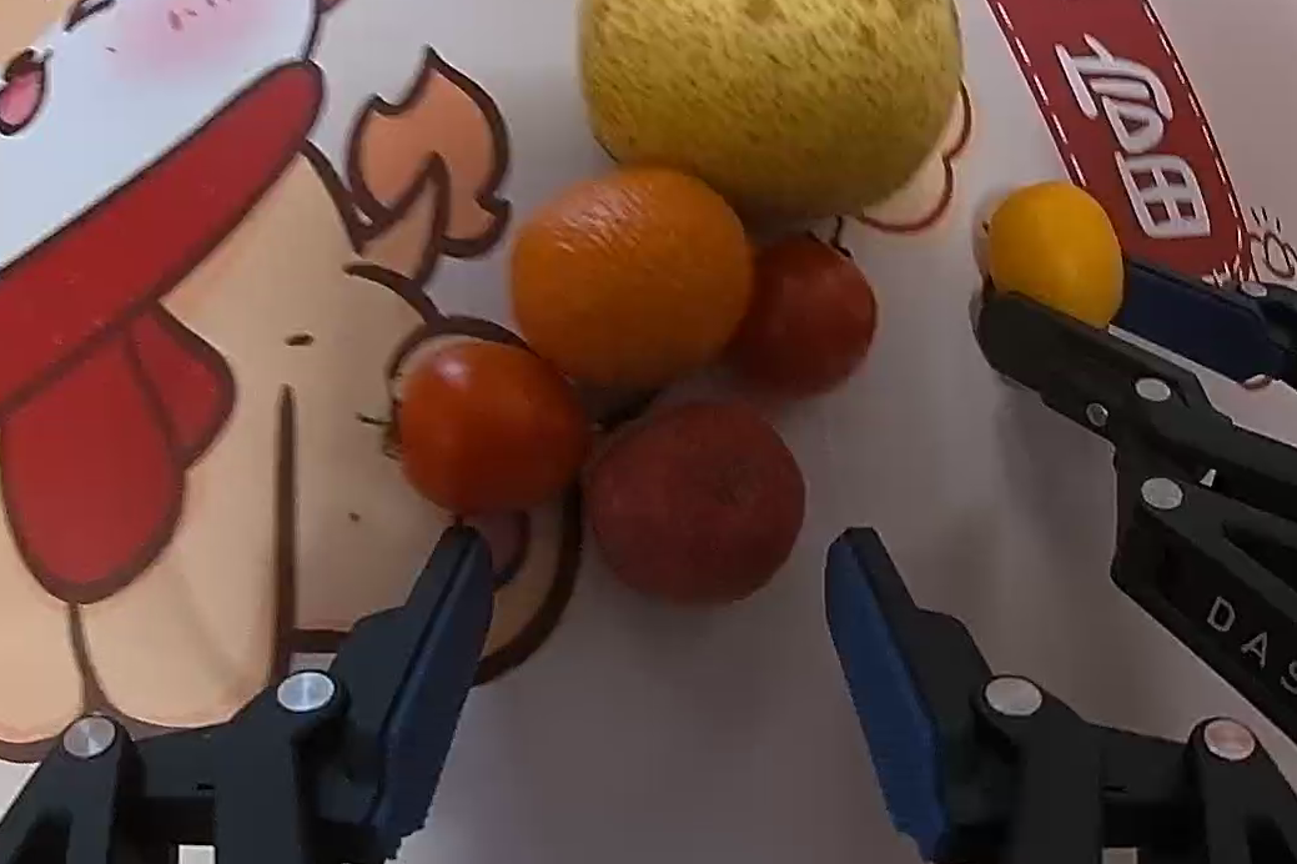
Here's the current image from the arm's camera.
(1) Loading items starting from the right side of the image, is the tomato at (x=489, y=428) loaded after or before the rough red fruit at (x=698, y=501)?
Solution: After
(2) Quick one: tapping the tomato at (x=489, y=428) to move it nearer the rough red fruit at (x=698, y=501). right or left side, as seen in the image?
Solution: Left
